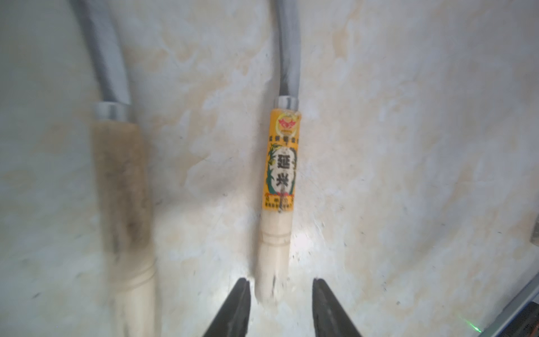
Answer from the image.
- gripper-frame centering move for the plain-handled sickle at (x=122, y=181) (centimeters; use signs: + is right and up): [-7.9, 4.3]
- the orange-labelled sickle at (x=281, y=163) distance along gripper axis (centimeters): 4.5
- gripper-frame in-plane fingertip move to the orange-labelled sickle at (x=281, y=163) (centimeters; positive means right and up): [0.3, 4.3]
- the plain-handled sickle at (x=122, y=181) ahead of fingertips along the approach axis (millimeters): 24
